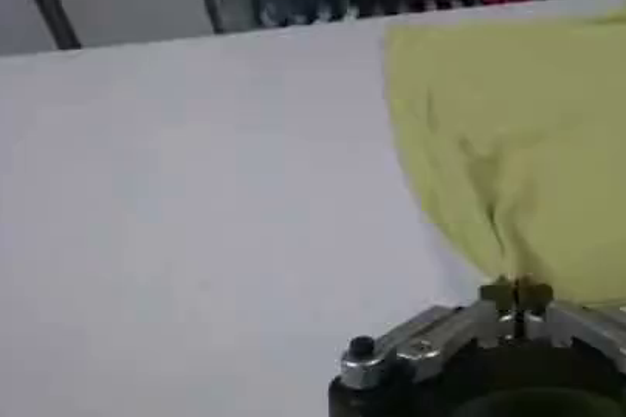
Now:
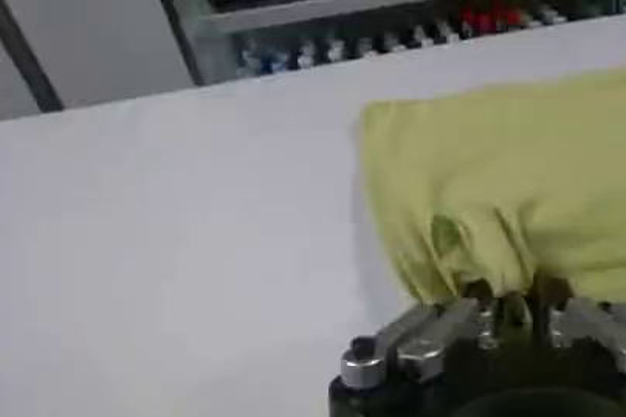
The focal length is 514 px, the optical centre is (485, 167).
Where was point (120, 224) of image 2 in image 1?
[178, 127]
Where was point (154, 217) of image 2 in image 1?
[206, 124]
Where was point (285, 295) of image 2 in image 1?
[314, 178]
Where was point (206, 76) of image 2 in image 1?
[228, 29]
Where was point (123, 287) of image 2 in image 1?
[186, 168]
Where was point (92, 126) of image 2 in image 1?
[144, 55]
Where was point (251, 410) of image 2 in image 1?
[290, 244]
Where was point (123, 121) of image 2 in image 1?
[171, 53]
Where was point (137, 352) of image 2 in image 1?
[202, 209]
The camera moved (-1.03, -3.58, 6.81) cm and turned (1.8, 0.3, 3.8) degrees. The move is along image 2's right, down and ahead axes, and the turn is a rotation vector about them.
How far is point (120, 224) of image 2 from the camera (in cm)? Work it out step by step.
Same point in image 1: (178, 127)
Lens distortion: small
Corrected for the turn = (178, 127) rotated by (-1.8, -0.3, -3.8) degrees = (173, 164)
Disparity in y = 164 - 224 = -60 px
Pixels from centre = 164 - 167 = -3 px
Depth = (focal length · move down - pixels from centre · move ahead) / disparity = (514 · (-3.58) - (-3) · 6.81) / (-60) = (-1840.12 - (-20.43)) / (-60) = -1819.69 / (-60) = 30.3 cm
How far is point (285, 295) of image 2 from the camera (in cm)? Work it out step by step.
Same point in image 1: (314, 178)
Lens distortion: small
Corrected for the turn = (314, 178) rotated by (-1.8, -0.3, -3.8) degrees = (312, 206)
Disparity in y = 206 - 295 = -89 px
Pixels from centre = 206 - 167 = 39 px
Depth = (focal length · move down - pixels from centre · move ahead) / disparity = (514 · (-3.58) - 39 · 6.81) / (-89) = (-1840.12 - 265.59) / (-89) = -2105.71 / (-89) = 23.7 cm
